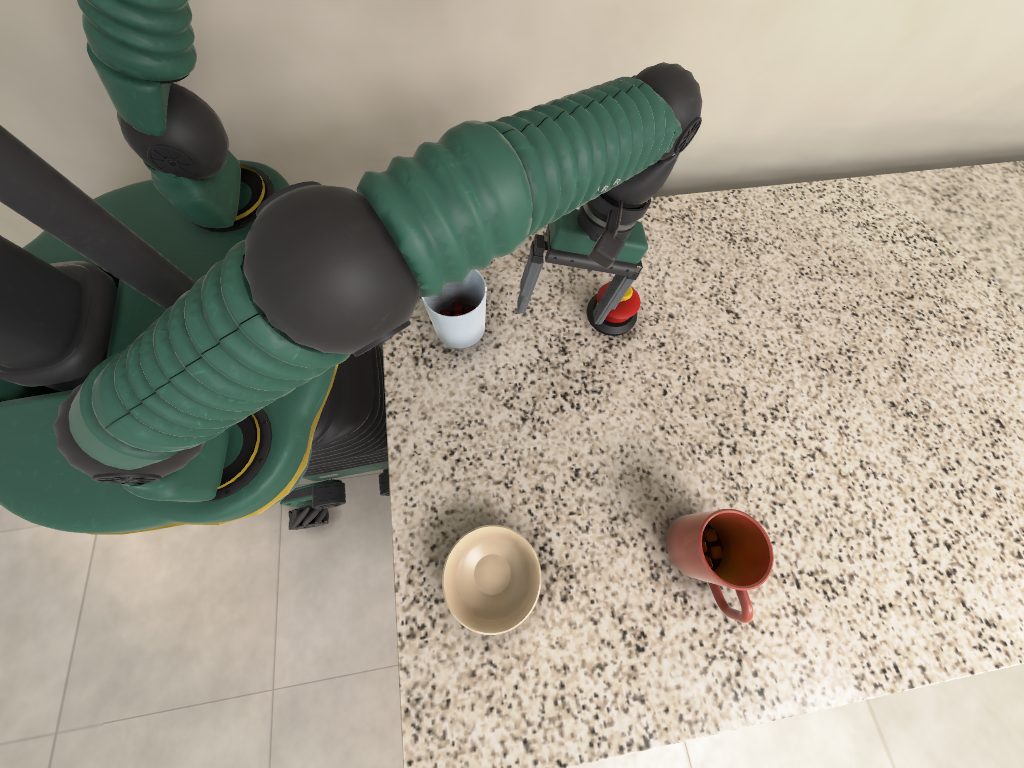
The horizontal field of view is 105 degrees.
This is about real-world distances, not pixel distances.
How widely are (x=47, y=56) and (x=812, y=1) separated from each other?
1.119m

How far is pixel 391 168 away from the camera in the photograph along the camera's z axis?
21.4cm

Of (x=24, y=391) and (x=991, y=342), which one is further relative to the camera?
(x=991, y=342)

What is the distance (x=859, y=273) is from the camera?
0.670 m

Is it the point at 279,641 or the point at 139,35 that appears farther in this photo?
the point at 279,641

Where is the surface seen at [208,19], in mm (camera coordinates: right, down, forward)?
(-405, -487, 522)

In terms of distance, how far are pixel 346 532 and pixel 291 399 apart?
1.013 metres

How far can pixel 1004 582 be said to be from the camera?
1.640 ft

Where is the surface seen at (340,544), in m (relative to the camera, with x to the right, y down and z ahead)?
(-0.583, 0.546, 1.330)

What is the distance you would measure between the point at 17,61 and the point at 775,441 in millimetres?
1169

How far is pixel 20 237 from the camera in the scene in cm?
77.7

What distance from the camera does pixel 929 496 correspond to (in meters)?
0.536

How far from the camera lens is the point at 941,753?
117.9 cm

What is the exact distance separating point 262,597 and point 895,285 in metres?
1.796

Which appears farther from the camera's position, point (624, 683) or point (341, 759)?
point (341, 759)

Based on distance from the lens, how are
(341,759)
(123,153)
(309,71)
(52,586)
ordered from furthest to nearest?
(52,586) → (341,759) → (123,153) → (309,71)

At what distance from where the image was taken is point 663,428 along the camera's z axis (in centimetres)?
55.8

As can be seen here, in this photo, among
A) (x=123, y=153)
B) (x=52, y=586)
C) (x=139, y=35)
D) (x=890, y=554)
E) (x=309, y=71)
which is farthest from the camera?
(x=52, y=586)

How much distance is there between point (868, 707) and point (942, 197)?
4.812ft

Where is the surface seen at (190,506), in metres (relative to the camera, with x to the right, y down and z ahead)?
(-0.373, 0.142, 0.453)

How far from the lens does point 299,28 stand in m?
0.546

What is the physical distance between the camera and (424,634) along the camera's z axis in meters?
0.458

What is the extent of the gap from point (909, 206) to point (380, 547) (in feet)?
5.253
